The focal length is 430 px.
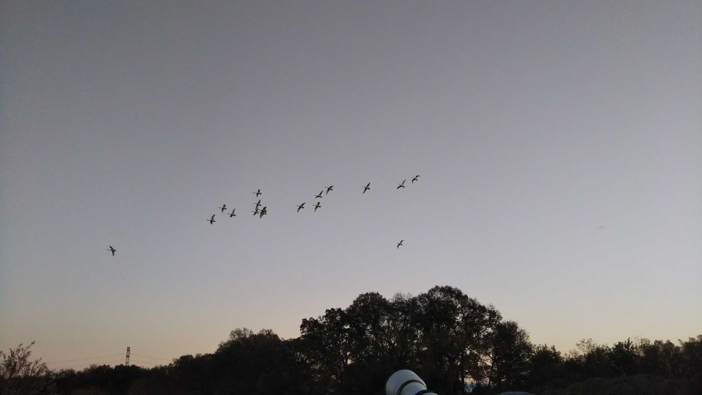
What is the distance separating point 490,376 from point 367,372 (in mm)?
15898

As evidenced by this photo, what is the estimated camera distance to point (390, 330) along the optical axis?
200 feet

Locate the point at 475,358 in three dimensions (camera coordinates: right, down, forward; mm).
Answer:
(15545, 20035, 53812)

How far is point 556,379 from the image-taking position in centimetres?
5012

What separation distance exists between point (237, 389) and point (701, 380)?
67168mm

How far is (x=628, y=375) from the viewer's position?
1831 inches

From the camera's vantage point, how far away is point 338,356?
5903 cm

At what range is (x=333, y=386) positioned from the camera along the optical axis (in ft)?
190

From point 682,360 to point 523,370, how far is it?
62.7ft

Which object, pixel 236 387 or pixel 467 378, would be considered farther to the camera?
pixel 236 387

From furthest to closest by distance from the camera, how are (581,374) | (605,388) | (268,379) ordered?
(268,379) → (581,374) → (605,388)

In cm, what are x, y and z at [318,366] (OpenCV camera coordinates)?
(-446, 2325, 5941)

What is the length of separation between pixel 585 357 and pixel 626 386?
24907 millimetres

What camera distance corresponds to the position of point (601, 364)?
54.9 metres

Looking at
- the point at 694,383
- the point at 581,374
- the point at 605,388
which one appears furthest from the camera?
the point at 581,374

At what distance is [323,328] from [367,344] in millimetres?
7155

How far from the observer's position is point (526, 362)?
187ft

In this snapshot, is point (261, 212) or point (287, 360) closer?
point (261, 212)

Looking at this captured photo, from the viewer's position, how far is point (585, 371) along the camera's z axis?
54.1 m

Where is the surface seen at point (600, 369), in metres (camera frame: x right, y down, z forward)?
(31.19, 21.53, 54.03)

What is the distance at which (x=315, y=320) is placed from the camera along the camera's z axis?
6359cm

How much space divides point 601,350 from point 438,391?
2313cm

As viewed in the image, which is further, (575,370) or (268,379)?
(268,379)
